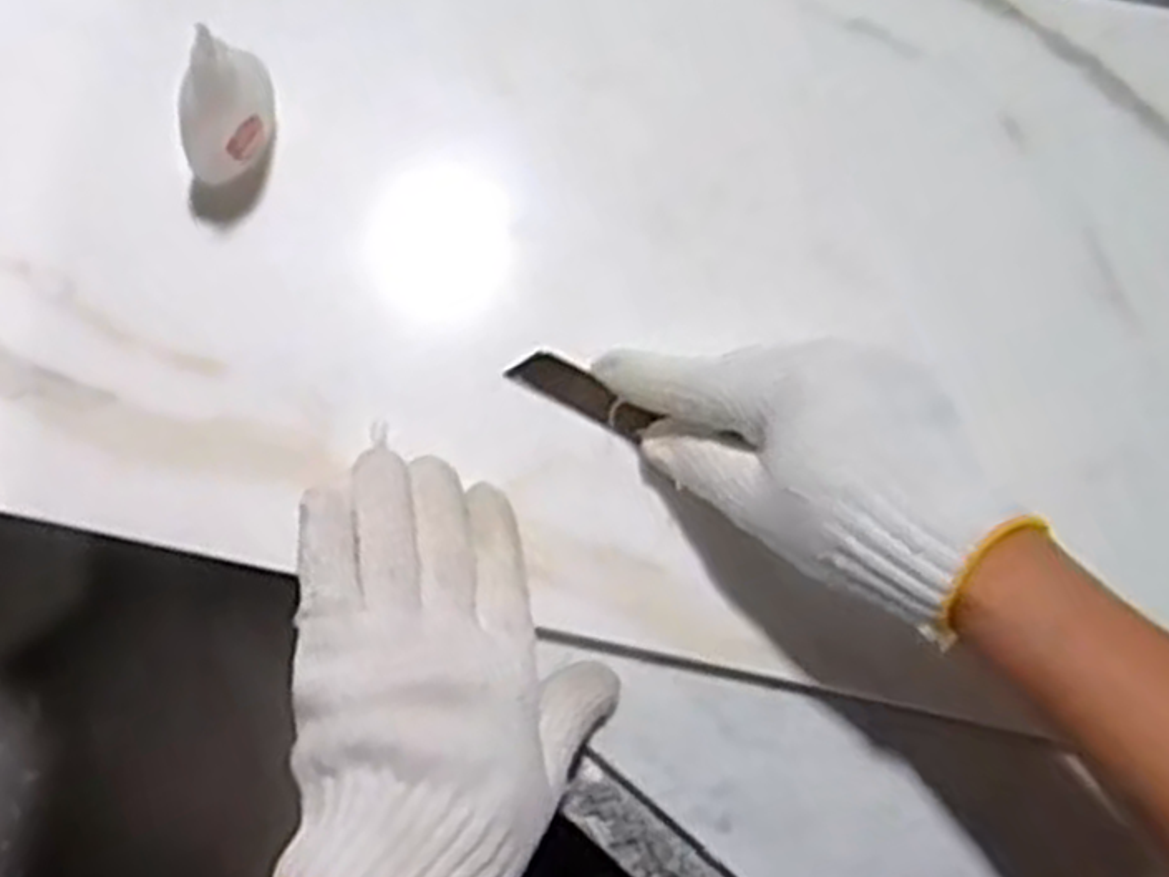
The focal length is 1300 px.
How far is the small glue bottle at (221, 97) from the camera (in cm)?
49.1
